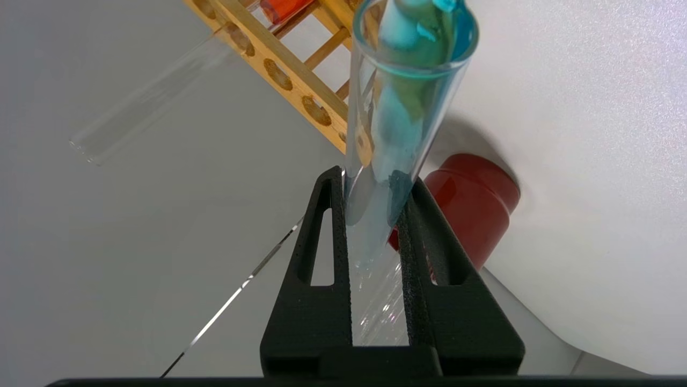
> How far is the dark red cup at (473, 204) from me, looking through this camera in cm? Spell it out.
Twenty-six centimetres.
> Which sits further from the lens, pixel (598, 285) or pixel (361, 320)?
Pixel (361, 320).
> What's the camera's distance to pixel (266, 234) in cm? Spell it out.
Forty centimetres.
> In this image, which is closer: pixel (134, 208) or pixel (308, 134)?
Pixel (134, 208).
